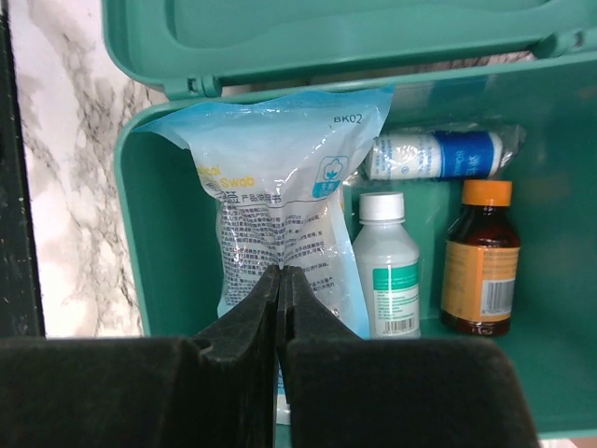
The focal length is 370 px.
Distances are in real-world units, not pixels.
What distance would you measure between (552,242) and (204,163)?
0.192m

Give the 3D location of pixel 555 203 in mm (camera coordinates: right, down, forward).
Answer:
(139, -12, 198)

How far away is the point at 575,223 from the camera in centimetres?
18.6

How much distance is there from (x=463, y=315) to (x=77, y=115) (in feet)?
0.986

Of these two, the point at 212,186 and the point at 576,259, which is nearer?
the point at 212,186

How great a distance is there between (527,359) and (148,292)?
8.04 inches

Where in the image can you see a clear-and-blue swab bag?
[280,204]

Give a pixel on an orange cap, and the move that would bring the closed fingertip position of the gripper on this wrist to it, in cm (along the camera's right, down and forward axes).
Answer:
(487, 193), offset (12.3, -3.8, 7.8)

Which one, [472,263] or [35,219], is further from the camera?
[35,219]

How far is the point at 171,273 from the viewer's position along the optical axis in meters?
0.172

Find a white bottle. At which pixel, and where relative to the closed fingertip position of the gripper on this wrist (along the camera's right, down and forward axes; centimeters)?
(388,271), offset (6.1, 0.9, 7.5)

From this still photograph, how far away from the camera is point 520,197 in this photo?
22.8 cm

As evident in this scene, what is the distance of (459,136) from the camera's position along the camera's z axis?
9.16 inches

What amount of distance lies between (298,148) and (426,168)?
0.133 meters

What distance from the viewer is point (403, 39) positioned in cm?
15.1

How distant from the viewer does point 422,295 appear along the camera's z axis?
0.270 meters

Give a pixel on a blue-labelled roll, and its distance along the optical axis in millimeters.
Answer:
(437, 154), 231 millimeters

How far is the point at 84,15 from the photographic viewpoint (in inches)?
10.00

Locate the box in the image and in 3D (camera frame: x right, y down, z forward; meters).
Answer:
(149, 233), at (-0.065, 0.003, 0.157)

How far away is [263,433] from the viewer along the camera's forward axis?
2.88 inches

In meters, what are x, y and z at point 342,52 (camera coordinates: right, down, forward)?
(0.018, -0.071, 0.150)

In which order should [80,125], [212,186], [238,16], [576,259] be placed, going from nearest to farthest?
[212,186], [238,16], [576,259], [80,125]
